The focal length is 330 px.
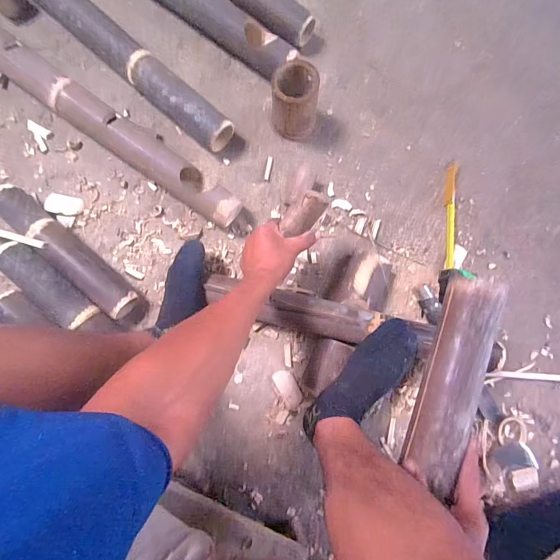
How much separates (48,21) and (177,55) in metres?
0.273

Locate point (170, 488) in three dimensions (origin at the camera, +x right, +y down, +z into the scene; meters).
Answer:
(-0.167, 0.317, 0.501)

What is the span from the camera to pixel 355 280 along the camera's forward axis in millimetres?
607

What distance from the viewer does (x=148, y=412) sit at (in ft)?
0.856

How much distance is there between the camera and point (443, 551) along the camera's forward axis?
0.221 m

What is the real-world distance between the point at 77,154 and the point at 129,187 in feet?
0.396

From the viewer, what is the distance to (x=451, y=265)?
0.657m

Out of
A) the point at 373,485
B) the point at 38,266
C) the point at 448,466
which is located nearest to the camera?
the point at 373,485

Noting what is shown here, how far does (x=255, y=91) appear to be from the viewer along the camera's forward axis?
697 millimetres

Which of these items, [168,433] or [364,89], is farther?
[364,89]

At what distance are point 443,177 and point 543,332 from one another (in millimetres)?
382

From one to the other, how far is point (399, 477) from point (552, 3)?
1114 millimetres

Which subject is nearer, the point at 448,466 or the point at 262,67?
the point at 448,466

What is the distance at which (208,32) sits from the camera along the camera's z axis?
0.685m

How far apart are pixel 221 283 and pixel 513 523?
66.2 cm

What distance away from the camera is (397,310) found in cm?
65.7

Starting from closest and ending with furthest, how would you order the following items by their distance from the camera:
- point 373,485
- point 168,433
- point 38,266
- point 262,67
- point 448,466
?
1. point 168,433
2. point 373,485
3. point 448,466
4. point 38,266
5. point 262,67

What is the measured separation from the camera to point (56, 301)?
21.71 inches

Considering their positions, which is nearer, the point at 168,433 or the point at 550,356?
the point at 168,433

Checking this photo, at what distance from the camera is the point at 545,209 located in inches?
28.73

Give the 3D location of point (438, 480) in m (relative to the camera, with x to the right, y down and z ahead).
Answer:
(0.192, 0.242, 0.398)

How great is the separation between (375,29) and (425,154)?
30.4cm

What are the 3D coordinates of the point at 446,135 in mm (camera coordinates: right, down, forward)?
(362, -313, 716)
